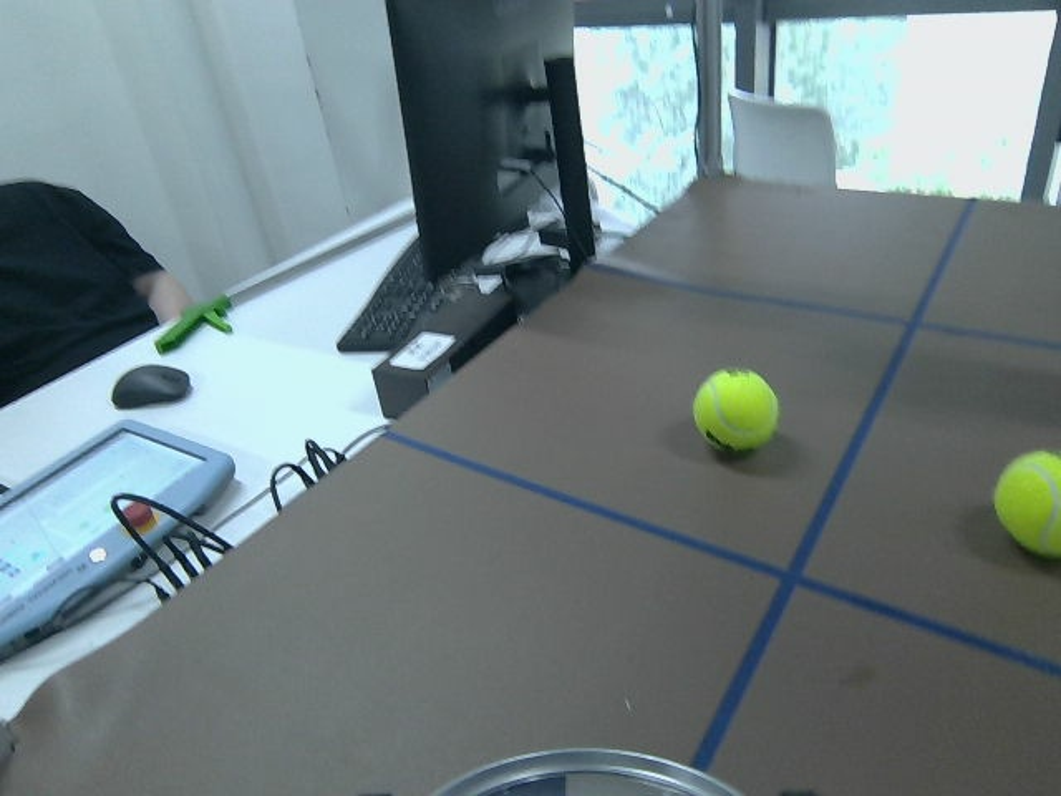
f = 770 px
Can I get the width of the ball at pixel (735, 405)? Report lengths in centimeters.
That'd be about 6.8 centimeters.
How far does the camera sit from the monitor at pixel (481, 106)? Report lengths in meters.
The monitor at pixel (481, 106) sits about 0.979 meters away.
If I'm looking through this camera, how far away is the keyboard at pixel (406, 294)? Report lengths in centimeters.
123.7 centimeters from the camera.
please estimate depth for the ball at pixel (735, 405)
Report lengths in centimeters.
Depth: 62.5 centimeters.
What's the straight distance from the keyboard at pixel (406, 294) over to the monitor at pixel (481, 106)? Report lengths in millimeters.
Around 355 millimeters, point to point.
